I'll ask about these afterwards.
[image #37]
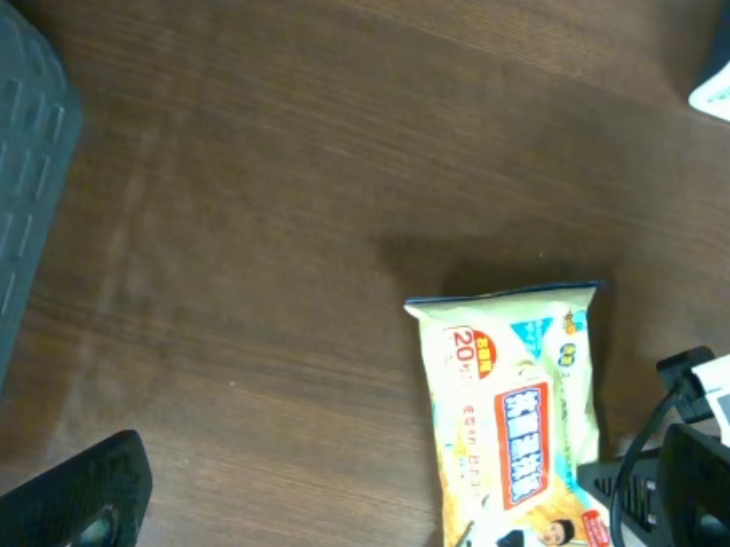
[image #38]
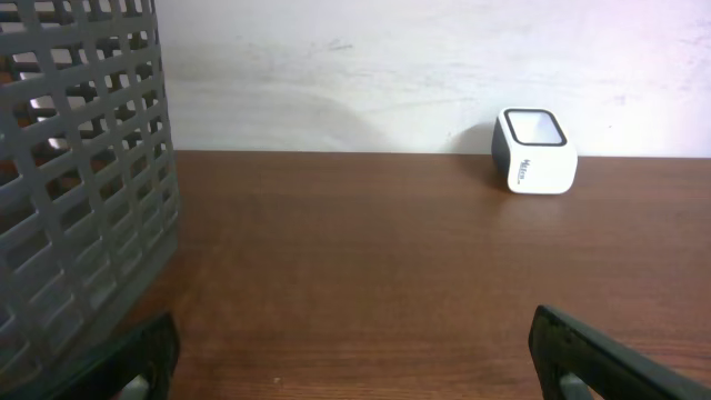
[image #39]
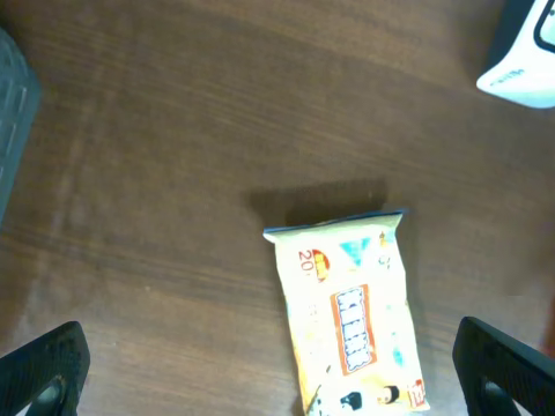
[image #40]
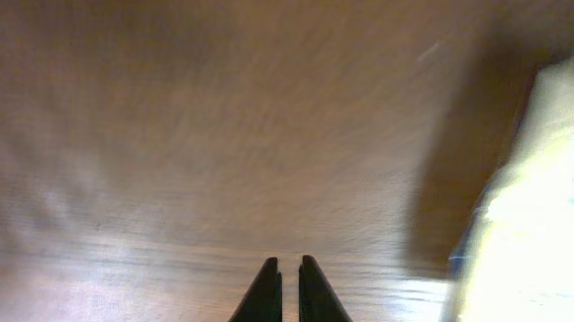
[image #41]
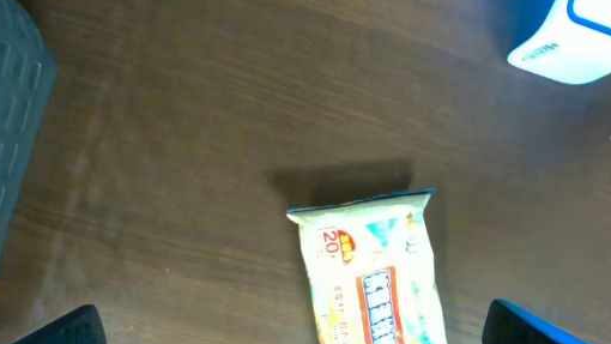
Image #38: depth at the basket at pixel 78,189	0.229 m
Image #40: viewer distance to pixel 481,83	0.125 m
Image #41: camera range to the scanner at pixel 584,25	0.338 m
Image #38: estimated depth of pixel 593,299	0.336 m
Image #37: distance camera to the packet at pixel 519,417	0.346 m
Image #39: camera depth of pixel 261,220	0.379 m
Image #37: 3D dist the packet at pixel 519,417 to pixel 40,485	0.318 m
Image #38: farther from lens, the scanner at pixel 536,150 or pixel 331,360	the scanner at pixel 536,150
